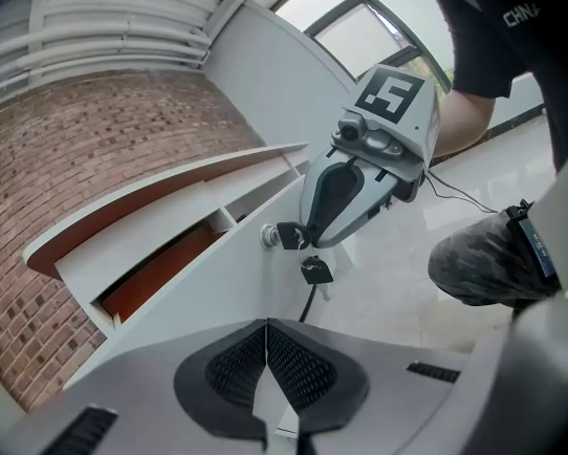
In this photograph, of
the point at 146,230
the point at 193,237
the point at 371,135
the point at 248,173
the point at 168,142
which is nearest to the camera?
the point at 371,135

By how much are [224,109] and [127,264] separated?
1.99 metres

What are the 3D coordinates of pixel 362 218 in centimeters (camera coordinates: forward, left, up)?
(14.5, -7.4, 0.9)

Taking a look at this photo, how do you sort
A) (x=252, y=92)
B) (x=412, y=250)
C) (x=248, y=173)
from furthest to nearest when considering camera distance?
1. (x=252, y=92)
2. (x=412, y=250)
3. (x=248, y=173)

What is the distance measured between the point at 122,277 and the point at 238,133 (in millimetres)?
1746

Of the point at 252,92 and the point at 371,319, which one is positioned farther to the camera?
the point at 252,92

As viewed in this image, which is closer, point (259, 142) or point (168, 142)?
point (168, 142)

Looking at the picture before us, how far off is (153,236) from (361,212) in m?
0.31

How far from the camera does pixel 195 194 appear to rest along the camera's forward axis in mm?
313

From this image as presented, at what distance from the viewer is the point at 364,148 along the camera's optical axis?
146 millimetres

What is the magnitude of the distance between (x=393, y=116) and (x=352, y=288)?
75.6cm

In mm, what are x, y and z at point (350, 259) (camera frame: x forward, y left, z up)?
(842, -369, -172)

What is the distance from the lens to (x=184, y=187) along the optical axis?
294 mm

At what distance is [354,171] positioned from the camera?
0.513ft

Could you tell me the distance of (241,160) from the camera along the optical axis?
41.4cm

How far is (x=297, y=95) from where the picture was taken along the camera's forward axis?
1.45m

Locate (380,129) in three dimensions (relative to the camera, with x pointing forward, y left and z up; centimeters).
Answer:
(12.9, -9.3, 9.4)

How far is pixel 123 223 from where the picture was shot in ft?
0.61

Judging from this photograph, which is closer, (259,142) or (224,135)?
(224,135)

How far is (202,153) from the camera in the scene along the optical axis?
1098 mm

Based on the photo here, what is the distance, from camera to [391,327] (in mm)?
454

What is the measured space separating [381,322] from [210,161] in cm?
73.7

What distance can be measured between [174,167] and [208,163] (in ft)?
2.85
